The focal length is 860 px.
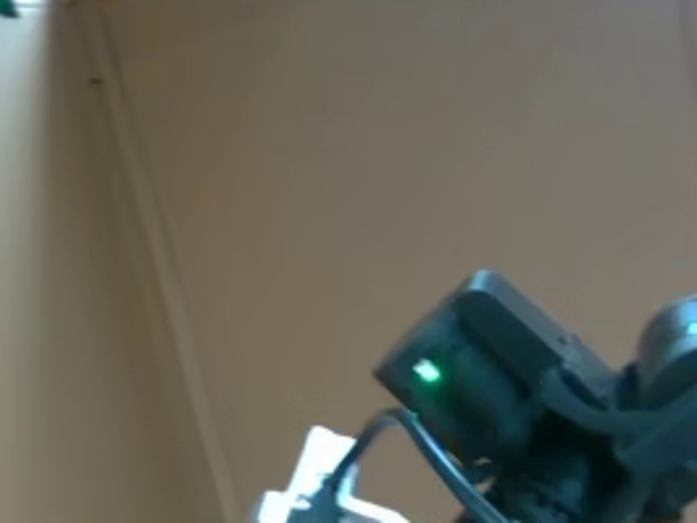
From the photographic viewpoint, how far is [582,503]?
357mm

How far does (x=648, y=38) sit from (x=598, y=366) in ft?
1.832

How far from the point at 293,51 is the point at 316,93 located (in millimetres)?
56

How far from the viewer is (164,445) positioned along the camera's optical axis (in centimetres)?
108.6

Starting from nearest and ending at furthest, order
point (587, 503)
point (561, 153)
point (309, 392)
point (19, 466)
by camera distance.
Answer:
point (587, 503) → point (19, 466) → point (561, 153) → point (309, 392)

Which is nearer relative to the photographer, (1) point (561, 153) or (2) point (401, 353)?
(2) point (401, 353)

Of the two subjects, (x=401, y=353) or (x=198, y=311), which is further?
(x=198, y=311)

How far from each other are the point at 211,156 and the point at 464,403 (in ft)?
2.474

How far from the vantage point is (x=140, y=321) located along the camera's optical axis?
1.092 metres

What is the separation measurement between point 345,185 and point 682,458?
705 mm

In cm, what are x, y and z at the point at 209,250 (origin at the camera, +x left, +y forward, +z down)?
(18.2, 109.5, -1.3)

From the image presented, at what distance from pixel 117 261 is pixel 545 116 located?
0.541 meters

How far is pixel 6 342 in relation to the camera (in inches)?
34.14

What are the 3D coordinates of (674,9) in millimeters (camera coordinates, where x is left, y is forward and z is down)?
(-300, 848, -233)

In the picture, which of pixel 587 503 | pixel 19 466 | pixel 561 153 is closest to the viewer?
pixel 587 503

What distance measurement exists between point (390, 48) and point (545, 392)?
65.9 cm

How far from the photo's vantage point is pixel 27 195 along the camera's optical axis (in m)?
0.945

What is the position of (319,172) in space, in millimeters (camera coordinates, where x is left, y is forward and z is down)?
(37, 1014, -104)

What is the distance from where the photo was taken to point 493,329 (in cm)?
36.7

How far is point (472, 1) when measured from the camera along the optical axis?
0.913 m

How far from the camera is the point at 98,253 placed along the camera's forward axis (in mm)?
1041

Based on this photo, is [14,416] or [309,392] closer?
[14,416]

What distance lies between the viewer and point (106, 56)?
1.091 m
